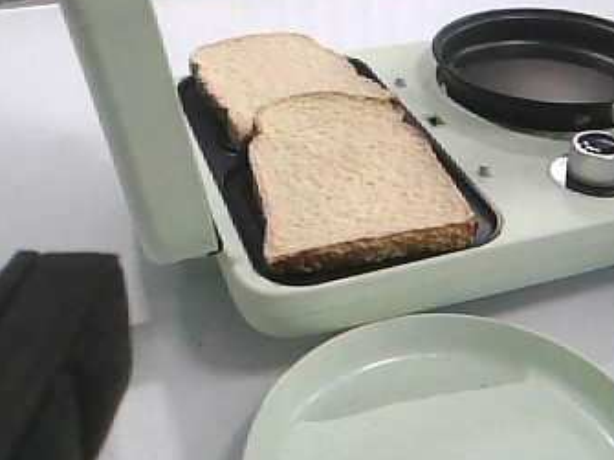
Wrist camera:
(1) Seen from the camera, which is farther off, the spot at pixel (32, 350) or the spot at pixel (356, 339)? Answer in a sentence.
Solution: Of the pair the spot at pixel (32, 350) and the spot at pixel (356, 339), the one farther out is the spot at pixel (356, 339).
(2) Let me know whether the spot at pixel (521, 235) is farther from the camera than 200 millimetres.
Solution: yes
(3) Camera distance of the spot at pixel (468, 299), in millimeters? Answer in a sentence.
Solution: The picture puts the spot at pixel (468, 299) at a depth of 476 millimetres.
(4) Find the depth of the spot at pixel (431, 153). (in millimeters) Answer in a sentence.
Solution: By my estimate, the spot at pixel (431, 153) is 499 millimetres from the camera.
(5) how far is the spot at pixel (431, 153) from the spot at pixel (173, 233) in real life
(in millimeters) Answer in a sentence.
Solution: The 3D distance between the spot at pixel (173, 233) and the spot at pixel (431, 153) comes to 174 millimetres.
